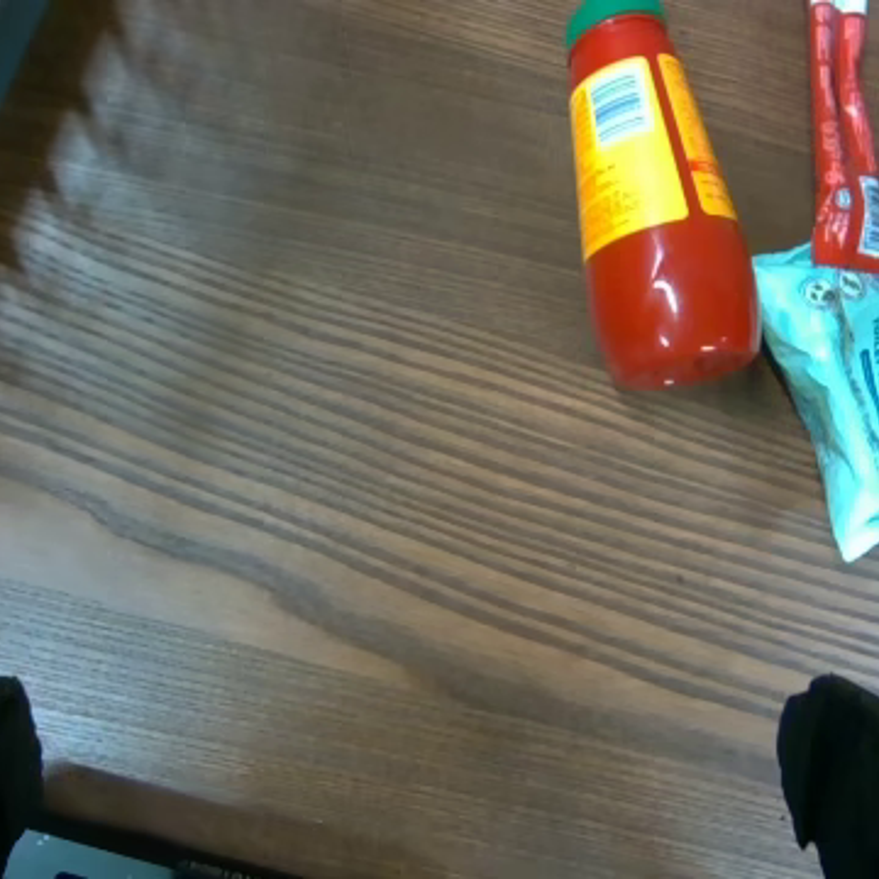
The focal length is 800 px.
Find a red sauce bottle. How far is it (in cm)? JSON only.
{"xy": [672, 282], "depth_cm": 28.4}
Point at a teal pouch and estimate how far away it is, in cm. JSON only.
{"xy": [850, 325], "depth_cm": 31.2}
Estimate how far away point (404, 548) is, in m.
0.330
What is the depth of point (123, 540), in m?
0.327
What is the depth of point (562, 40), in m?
0.349
